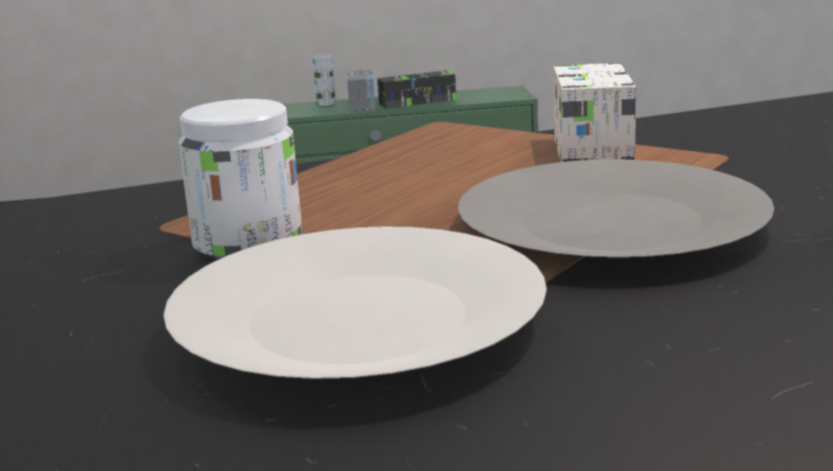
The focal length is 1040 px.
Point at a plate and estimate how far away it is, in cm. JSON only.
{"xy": [616, 208], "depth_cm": 82.1}
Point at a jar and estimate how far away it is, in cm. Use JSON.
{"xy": [239, 176], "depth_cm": 73.8}
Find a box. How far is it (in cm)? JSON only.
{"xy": [594, 112], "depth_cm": 92.5}
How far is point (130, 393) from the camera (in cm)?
57.9
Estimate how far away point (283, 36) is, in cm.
378.5
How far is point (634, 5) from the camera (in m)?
3.899
